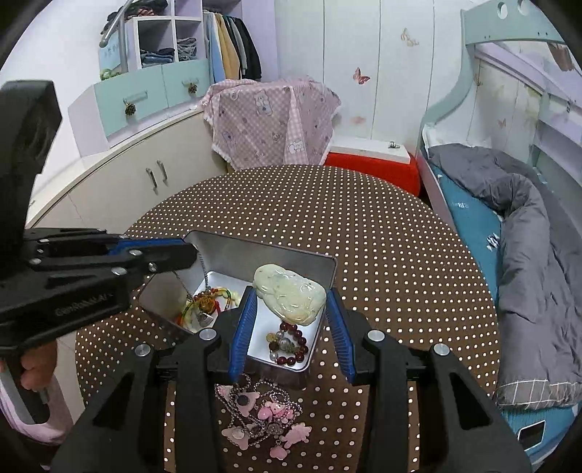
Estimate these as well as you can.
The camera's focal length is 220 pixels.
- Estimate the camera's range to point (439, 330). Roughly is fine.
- approx. 178 mm
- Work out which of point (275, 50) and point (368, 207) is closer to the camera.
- point (368, 207)
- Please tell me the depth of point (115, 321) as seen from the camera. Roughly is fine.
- approx. 193 mm
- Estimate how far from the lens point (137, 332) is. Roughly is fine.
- approx. 187 mm
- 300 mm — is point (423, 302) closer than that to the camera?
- yes
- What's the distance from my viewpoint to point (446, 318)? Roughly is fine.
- approx. 187 mm
